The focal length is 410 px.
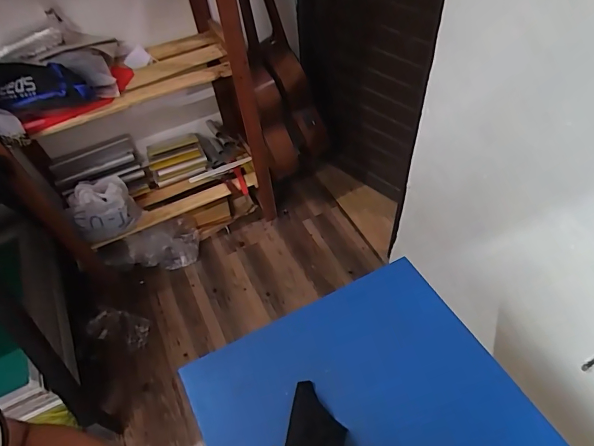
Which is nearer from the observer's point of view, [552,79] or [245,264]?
[552,79]

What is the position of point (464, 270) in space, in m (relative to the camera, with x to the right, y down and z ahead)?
(0.480, 0.137, 1.185)

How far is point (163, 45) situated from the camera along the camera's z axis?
1.482 m

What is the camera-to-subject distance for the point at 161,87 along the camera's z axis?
4.259ft

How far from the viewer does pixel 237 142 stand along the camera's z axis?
1.792 m

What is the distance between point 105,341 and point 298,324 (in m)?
1.183

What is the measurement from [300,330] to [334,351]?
0.073 metres

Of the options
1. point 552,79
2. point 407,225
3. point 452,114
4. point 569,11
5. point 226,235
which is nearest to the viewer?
point 569,11

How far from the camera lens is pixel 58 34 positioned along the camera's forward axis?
1300 millimetres

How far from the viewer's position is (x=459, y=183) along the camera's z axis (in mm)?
1170

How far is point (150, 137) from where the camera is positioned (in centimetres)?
175.0

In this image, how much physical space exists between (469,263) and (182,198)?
1096 mm

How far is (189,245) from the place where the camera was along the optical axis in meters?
1.836

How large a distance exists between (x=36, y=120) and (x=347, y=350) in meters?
1.097

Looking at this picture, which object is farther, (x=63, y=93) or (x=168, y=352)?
(x=168, y=352)

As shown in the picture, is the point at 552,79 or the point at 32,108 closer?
the point at 552,79

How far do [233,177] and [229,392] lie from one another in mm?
1195

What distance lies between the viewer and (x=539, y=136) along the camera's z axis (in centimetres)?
88.3

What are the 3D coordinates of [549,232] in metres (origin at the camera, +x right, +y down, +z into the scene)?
(0.542, 0.020, 0.890)

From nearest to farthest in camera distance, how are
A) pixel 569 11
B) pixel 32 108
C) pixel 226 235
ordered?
pixel 569 11, pixel 32 108, pixel 226 235

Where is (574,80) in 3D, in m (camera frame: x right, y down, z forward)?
(0.498, -0.256, 0.744)

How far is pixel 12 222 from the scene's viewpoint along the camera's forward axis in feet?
4.811

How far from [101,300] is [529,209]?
61.08 inches
